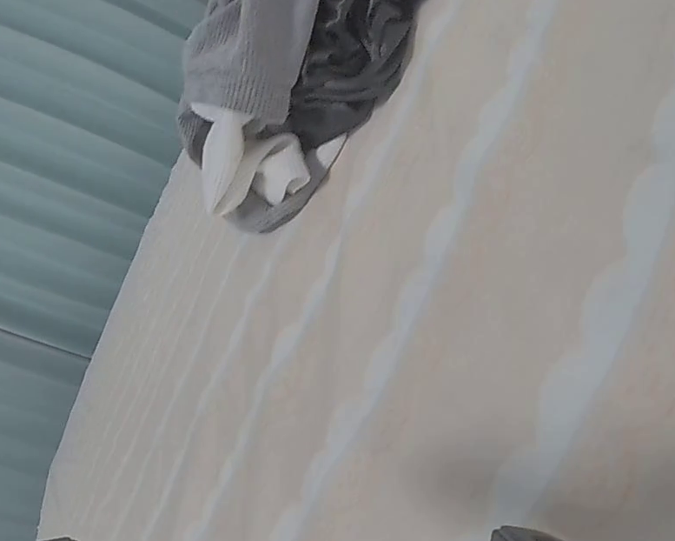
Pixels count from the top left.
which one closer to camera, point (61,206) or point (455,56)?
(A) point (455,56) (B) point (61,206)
A
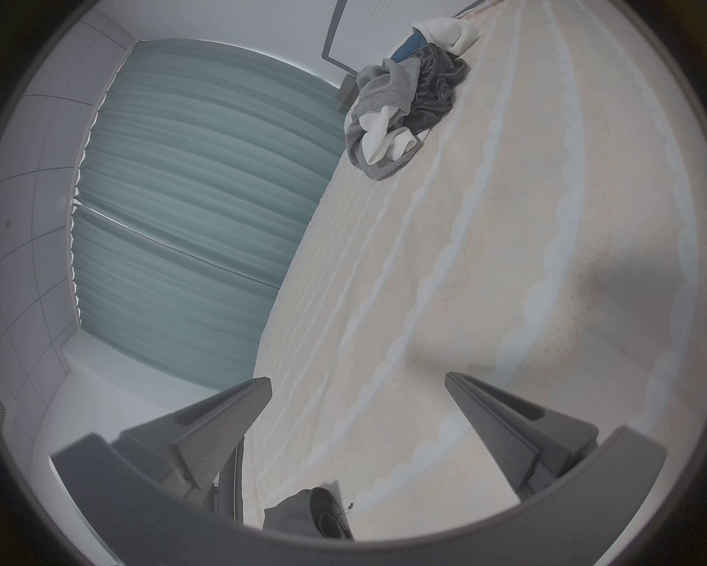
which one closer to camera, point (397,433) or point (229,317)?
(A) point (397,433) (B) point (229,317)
A
